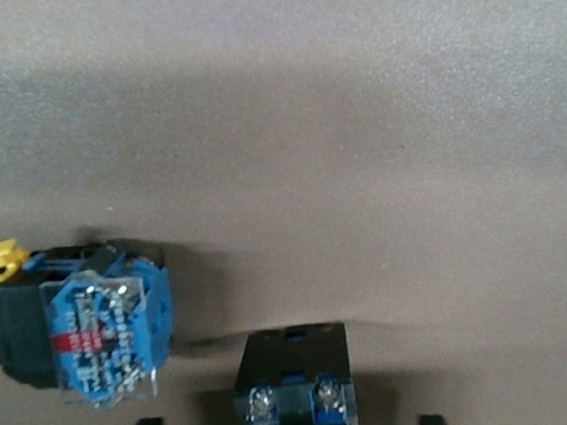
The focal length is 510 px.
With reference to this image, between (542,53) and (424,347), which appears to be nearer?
(542,53)

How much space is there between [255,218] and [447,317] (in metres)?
0.064

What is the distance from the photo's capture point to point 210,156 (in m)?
0.142

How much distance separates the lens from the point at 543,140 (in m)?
0.135

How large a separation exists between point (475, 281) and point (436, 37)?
6.9cm

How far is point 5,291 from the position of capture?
0.408 ft

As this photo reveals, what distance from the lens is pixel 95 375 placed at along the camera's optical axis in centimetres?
12.8

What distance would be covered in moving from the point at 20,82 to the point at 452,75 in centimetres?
11.3

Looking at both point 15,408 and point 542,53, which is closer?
point 542,53

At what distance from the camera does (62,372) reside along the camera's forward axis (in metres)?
0.128

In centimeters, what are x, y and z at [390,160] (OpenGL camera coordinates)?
(2.9, 1.4, -13.9)

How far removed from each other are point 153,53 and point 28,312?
0.234ft

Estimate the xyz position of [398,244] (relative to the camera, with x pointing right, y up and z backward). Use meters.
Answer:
(0.033, -0.009, -0.144)

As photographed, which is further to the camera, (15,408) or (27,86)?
(15,408)

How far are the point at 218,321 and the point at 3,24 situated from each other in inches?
3.80

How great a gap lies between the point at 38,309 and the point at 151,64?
2.65 inches

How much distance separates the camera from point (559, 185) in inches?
5.40

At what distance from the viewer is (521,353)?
0.149 metres

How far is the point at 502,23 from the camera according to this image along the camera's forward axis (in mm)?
129

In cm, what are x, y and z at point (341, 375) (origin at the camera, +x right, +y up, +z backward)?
(1.5, -4.1, -12.4)

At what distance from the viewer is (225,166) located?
0.143 metres
